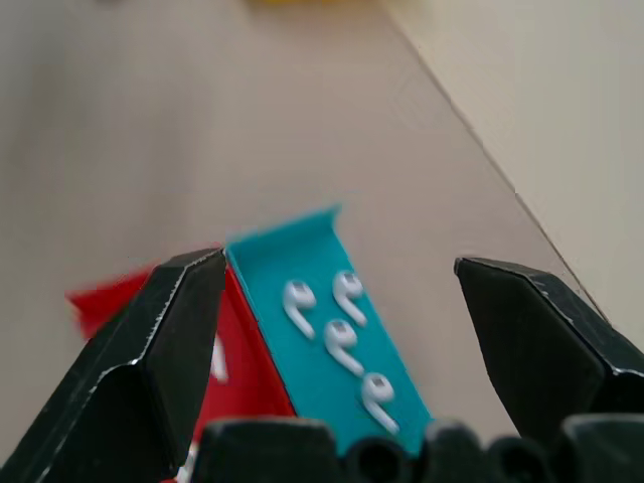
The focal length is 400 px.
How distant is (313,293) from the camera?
0.228m

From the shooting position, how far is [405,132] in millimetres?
309

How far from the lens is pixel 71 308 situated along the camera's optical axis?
197 mm

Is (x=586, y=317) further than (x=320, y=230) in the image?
No

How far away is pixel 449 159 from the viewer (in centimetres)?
30.9

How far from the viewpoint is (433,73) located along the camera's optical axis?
349 millimetres

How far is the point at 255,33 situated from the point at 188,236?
18.5 centimetres

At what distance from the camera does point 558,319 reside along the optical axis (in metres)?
0.066

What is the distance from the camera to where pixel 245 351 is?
204 millimetres

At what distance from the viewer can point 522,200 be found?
30.8 centimetres

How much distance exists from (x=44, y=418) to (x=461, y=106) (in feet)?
1.165

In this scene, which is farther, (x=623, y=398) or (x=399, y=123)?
(x=399, y=123)

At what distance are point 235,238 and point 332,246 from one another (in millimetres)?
58

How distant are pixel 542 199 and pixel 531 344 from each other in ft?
0.928

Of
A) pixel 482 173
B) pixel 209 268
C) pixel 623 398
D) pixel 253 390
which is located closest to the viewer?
pixel 623 398

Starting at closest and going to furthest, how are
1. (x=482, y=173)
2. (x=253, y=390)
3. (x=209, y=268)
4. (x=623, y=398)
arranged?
1. (x=623, y=398)
2. (x=209, y=268)
3. (x=253, y=390)
4. (x=482, y=173)

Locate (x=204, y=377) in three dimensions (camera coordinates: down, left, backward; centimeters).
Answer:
(2.9, 2.4, -8.4)

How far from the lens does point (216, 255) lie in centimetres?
9.7

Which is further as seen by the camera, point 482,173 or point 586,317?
point 482,173

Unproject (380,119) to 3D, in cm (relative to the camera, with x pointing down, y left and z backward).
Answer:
(-9.3, -4.8, -31.0)

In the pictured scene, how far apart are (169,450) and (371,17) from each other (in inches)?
15.24

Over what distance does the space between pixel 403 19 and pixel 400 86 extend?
90 mm

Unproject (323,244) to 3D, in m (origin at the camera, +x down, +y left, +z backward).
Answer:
(0.003, -0.003, -0.242)
